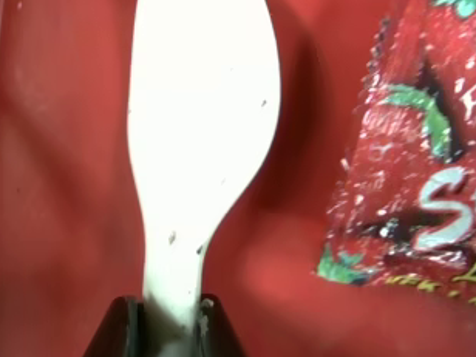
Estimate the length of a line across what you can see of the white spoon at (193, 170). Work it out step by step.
Physical span ≈ 2.3 cm
Edge pixels: (133, 170), (257, 170)
Span in pixels = 257 − 133 = 124 px
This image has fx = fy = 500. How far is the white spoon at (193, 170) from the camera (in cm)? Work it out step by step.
Distance = focal length × physical span ÷ span in pixels = 500 × 2.3 ÷ 124 = 9.3 cm
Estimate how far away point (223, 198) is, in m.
0.09
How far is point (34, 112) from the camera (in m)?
0.10
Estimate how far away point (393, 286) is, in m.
0.10
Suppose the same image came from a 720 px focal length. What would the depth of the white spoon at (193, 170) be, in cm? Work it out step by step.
Distance = focal length × physical span ÷ span in pixels = 720 × 2.3 ÷ 124 = 13.4 cm
